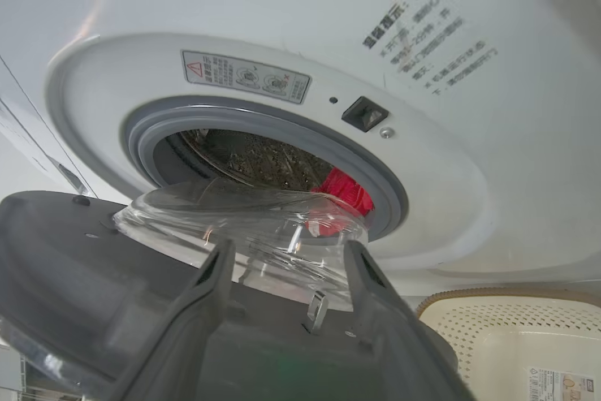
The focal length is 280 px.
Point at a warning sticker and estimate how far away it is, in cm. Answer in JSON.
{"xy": [246, 76], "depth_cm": 16.9}
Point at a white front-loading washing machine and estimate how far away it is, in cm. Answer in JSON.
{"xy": [484, 142], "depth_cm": 14.8}
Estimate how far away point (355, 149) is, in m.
0.213
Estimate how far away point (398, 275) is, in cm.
46.1
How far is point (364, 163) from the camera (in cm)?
22.2
